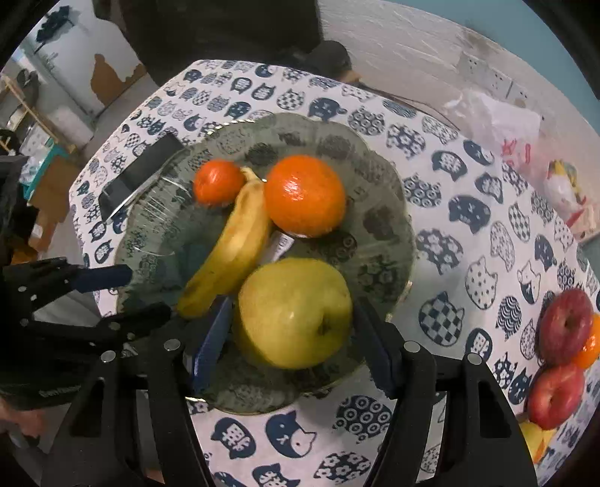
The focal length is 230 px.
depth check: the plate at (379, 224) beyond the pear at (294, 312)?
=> yes
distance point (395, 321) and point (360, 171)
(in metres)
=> approx 0.116 metres
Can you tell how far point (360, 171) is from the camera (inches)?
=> The depth is 6.7 inches.
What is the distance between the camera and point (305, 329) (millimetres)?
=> Around 95 millimetres.
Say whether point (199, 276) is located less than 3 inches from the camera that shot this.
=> no
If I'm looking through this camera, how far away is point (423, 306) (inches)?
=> Somewhere near 5.4 inches.
